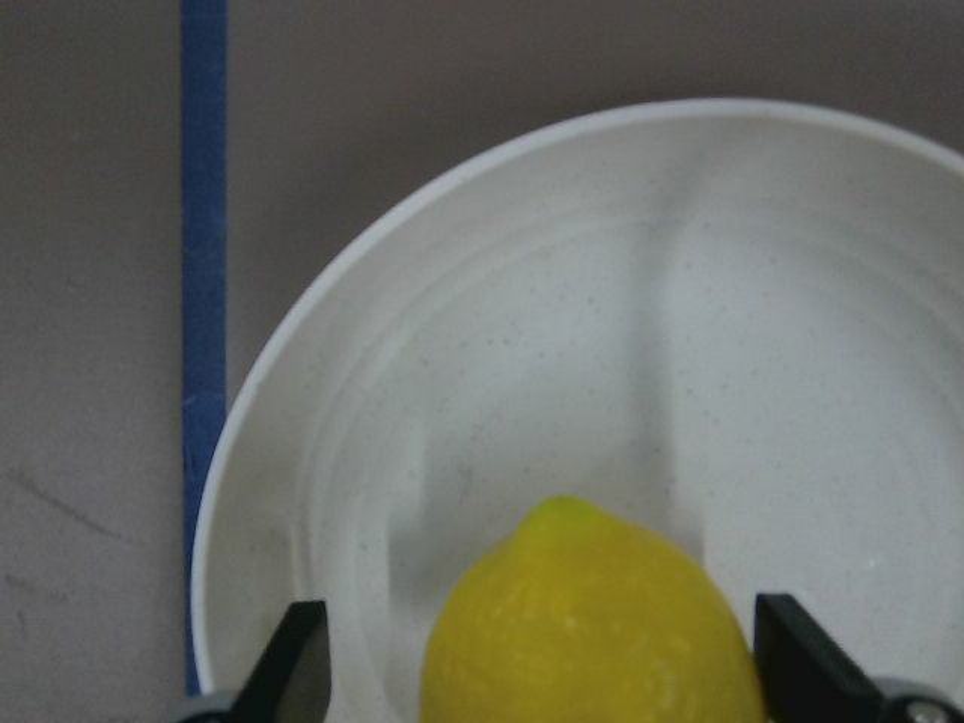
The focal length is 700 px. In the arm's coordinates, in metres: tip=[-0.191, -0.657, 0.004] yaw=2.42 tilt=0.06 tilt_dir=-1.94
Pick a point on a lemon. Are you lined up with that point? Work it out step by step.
Lemon: pixel (595, 624)
Going straight down, the gripper lands at: (536, 612)
Gap right in the picture ≈ 0.008 m
Gap up in the picture ≈ 0.018 m
Picture right, in the arm's axes = (cos(yaw), sin(yaw)) = (cos(2.42), sin(2.42)) = (-0.751, 0.661)
Picture up, in the arm's axes = (-sin(yaw), cos(yaw)) = (-0.661, -0.751)
Move = gap right × picture right + gap up × picture up = 0.008 × (-0.751, 0.661) + 0.018 × (-0.661, -0.751) = (-0.018, -0.008) m
Goal = tip + move = (-0.191, -0.657) + (-0.018, -0.008) = (-0.209, -0.665) m
Distance to move = √((-0.018)² + (-0.008)²) = 0.01970 m
Lined up (within 0.02 m)? 0.01970 < 0.02, so yes
